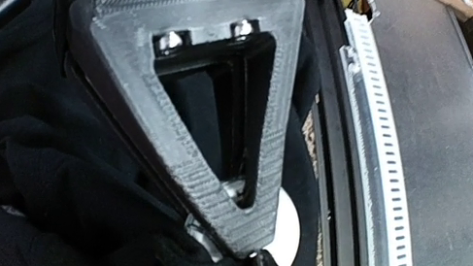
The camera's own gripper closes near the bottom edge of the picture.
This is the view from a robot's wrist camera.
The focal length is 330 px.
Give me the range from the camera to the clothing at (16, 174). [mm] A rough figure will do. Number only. 164
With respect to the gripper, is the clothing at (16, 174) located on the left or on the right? left
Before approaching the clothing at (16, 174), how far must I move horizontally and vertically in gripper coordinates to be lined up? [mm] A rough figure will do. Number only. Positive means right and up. [-112, -24]
